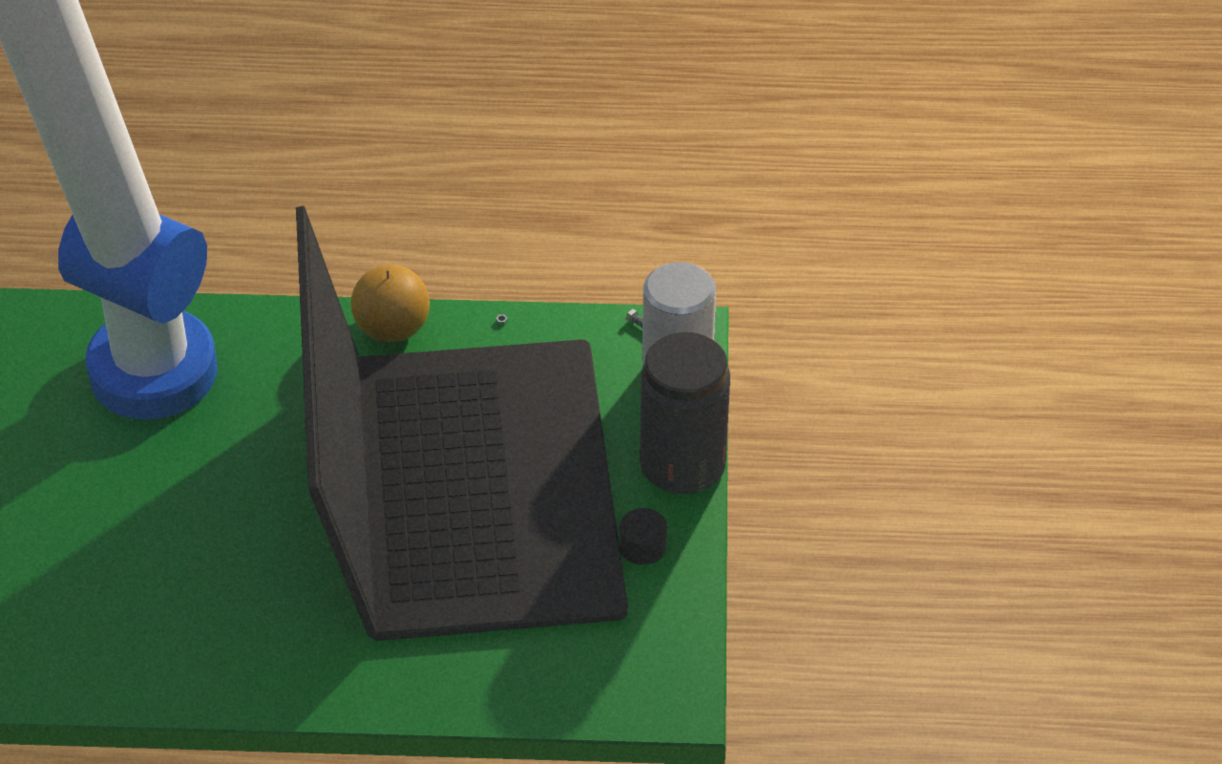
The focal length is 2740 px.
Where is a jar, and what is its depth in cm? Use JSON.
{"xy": [684, 413], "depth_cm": 237.9}
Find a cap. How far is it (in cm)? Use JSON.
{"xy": [642, 536], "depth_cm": 239.6}
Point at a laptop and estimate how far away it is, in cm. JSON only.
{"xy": [457, 477], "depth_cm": 246.2}
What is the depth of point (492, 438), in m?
2.493
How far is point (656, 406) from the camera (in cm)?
238.7
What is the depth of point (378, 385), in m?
2.538
